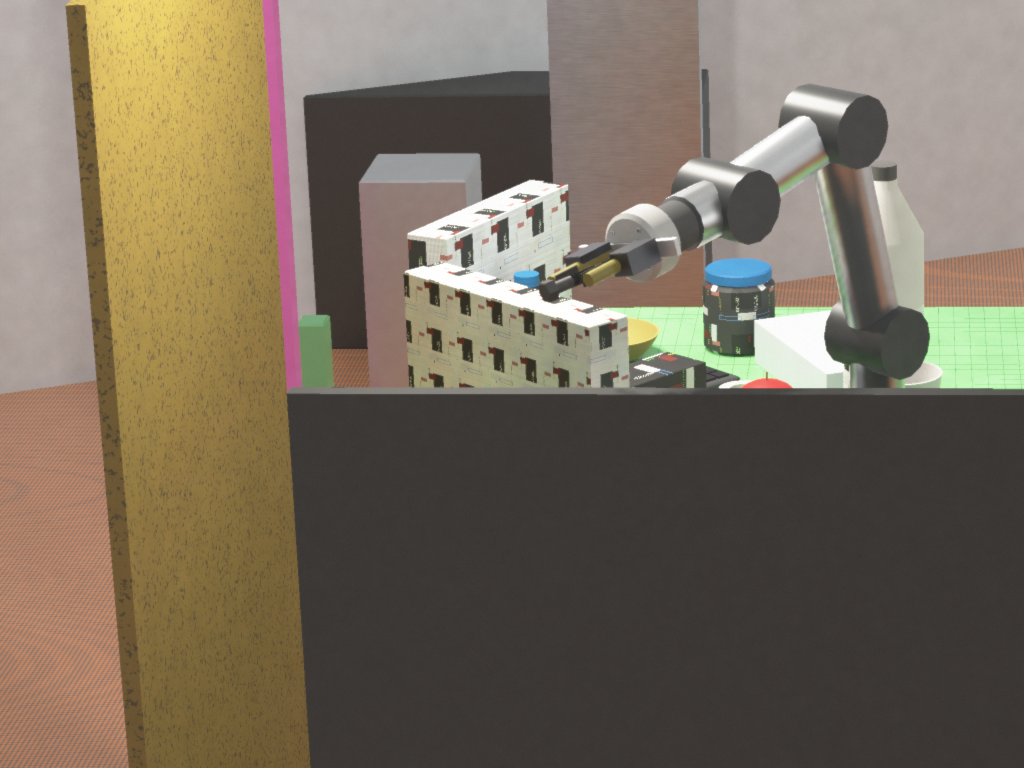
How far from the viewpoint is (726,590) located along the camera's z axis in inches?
121.22

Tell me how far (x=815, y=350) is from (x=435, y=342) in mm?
478

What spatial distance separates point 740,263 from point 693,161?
723mm

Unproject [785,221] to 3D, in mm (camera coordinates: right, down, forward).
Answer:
(606, -360, 7076)

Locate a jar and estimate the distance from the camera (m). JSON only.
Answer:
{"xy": [736, 304], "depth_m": 3.807}

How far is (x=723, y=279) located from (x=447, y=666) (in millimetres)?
840

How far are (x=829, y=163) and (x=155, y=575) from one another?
0.864 meters

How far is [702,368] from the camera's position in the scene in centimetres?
357.8

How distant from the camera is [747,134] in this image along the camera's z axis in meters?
6.984

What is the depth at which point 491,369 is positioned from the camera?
3.403 metres

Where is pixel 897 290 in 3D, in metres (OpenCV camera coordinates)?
(0.416, -0.101, 3.442)

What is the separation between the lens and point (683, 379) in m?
3.560

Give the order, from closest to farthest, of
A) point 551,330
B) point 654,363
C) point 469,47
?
point 551,330 < point 654,363 < point 469,47

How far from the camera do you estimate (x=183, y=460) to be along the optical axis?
3.567 m

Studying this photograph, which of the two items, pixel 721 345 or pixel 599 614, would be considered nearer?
pixel 599 614

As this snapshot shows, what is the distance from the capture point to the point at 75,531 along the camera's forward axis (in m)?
5.776

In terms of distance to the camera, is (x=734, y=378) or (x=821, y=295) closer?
(x=734, y=378)

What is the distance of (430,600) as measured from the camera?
3.120 metres
